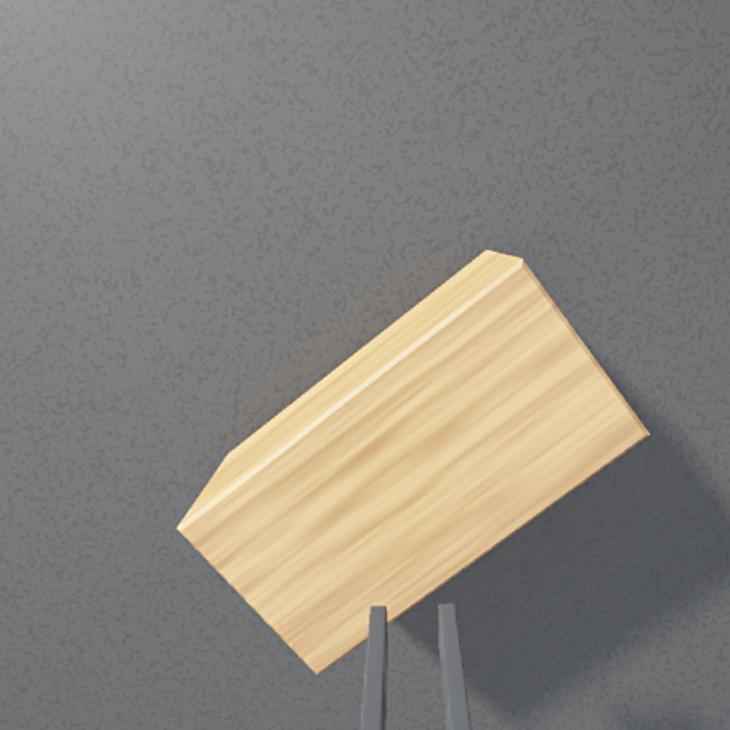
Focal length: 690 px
Compute the displacement from the fingertips to the block in the end-effector frame.
left by 0.0 centimeters, up by 3.3 centimeters, forward by 1.7 centimeters
How much up-down offset separates pixel (263,241) from the TCP's approach line in the tool frame?
up by 8.0 centimeters
fingertips—pixel (133,628) distance?
12.6 centimeters
how much do we shift the wrist sideways to center the fingers on pixel (263,241)
left by 4.3 centimeters
Along the tool's pointing axis, how far past the tip is pixel (263,241)?
7.5 centimeters
